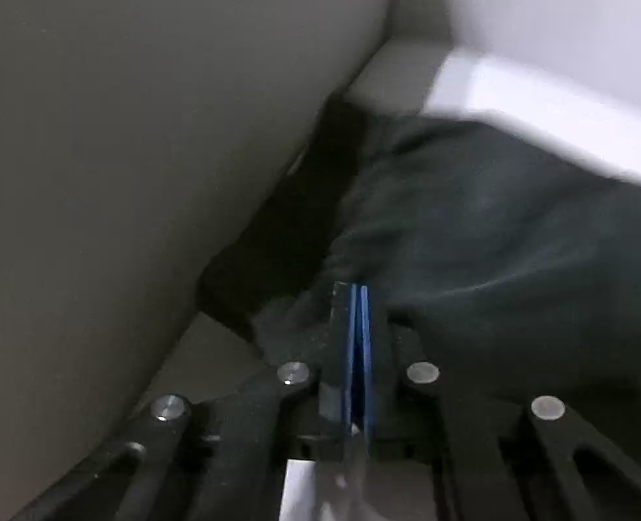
Q1. What depth would a depth sensor at the camera report for the surface at (600, 57)?
A1. around 12.6 in

Q2. quick check: the surface at (414, 12) or the surface at (309, 432) closer to cam?
A2. the surface at (309, 432)

Q3. Looking at this photo, is the surface at (444, 16) or the surface at (322, 360) farther from where the picture was taken?
A3. the surface at (444, 16)

Q4. Please estimate how far the surface at (444, 16) lies from the surface at (309, 432).
A4. around 18.4 in

Q5. What's the range from the camera to the surface at (524, 55)?
A5. around 14.5 in

Q6. Camera-to-surface at (393, 414) range?
A6. around 3.0 in

